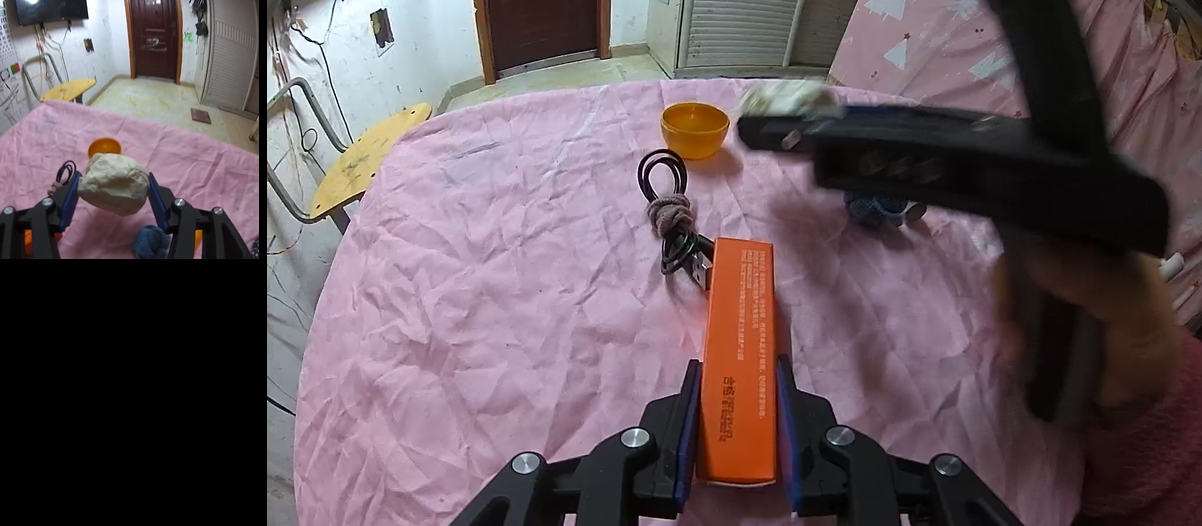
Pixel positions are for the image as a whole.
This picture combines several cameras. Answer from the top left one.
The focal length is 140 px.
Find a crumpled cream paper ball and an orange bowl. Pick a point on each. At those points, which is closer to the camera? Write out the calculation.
Crumpled cream paper ball: at (114, 184), depth ≈ 9.2 cm
Orange bowl: at (104, 146), depth ≈ 17.5 cm
Depths: 9.2 < 17.5
Closer to the camera: crumpled cream paper ball
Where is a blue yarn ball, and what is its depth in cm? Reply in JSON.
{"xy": [150, 245], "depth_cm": 8.3}
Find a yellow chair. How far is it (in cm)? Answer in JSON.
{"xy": [68, 90], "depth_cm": 88.5}
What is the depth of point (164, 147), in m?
0.18
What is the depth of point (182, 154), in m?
0.17
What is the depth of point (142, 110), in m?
1.59
